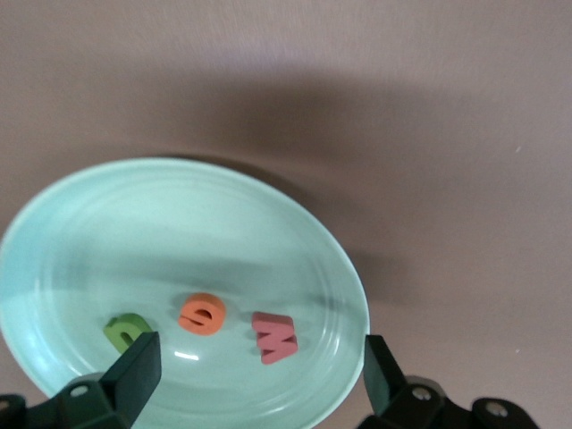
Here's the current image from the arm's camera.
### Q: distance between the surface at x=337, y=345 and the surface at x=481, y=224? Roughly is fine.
approximately 10 centimeters

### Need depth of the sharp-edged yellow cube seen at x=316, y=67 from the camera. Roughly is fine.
This image doesn't seem to have a sharp-edged yellow cube in it.

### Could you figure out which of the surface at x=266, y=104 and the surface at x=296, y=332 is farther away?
the surface at x=296, y=332

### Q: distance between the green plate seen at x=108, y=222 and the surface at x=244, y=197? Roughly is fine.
approximately 7 centimeters

